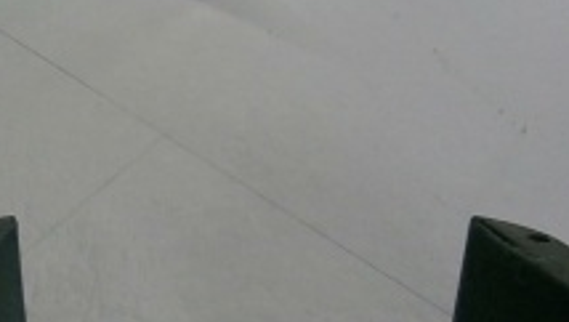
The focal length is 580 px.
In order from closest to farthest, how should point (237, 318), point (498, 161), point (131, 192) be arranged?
point (237, 318) < point (131, 192) < point (498, 161)

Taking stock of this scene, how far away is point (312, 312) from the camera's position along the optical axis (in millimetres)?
144

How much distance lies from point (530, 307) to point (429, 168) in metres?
0.10

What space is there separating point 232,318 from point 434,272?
54mm

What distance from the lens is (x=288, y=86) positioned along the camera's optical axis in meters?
0.20

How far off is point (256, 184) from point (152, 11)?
0.293 ft

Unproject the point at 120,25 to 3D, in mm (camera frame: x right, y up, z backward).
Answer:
(-60, 50, -211)

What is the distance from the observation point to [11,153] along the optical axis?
0.17 metres

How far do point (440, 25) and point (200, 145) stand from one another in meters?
0.10

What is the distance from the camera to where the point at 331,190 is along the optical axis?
6.70 inches

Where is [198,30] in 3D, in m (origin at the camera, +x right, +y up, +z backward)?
(-0.032, 0.047, -0.212)

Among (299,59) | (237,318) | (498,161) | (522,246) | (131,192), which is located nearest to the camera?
(522,246)

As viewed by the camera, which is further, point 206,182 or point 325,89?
point 325,89

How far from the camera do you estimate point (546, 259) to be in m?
0.09

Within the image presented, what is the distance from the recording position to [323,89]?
19.8 cm

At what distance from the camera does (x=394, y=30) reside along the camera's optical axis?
221 mm

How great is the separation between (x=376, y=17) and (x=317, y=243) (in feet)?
0.34

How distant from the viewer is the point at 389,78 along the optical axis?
0.20 m

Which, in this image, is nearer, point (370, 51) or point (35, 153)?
point (35, 153)

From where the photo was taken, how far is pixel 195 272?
14.7 cm

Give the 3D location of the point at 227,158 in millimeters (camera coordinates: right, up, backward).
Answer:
(-17, 1, -174)

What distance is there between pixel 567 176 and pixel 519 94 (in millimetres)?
35

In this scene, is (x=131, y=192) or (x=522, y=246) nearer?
(x=522, y=246)
